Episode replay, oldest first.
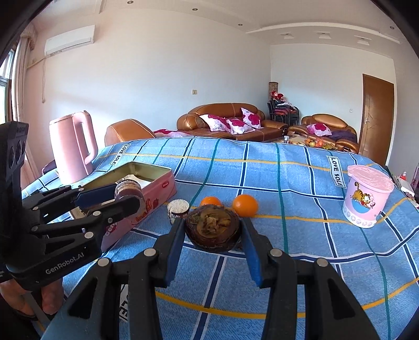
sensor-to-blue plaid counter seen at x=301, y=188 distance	0.30 meters
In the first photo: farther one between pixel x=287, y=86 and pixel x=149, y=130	Pixel x=287, y=86
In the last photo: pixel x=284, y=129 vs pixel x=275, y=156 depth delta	2.67 meters
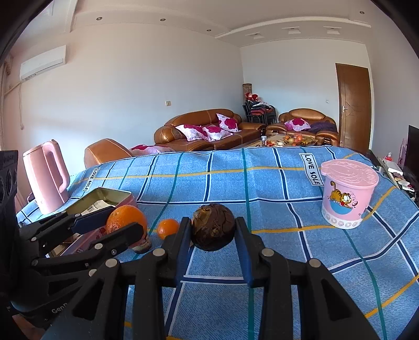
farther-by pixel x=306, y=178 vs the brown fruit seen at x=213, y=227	0.19 meters
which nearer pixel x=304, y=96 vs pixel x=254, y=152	Pixel x=254, y=152
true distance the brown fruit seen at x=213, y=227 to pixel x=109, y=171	0.45 meters
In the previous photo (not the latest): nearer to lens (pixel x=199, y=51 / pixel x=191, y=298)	Pixel x=191, y=298
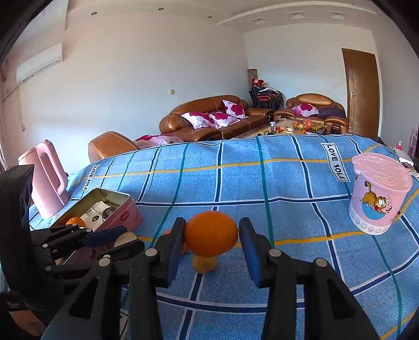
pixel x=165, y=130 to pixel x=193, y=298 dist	2.46 meters
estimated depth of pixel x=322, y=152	0.25 meters
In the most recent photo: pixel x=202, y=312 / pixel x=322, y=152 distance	0.32 meters
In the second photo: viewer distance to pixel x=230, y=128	2.88 meters
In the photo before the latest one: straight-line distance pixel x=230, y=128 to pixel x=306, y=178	2.76 meters
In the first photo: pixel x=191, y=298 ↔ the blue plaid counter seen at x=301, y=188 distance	0.29 meters
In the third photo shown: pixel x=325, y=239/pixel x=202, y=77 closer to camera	Pixel x=325, y=239
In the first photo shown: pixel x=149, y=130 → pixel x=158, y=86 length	1.44 meters
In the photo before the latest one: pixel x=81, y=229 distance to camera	0.12 meters
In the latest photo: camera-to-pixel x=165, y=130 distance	2.32 meters
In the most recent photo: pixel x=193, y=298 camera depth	0.13 meters
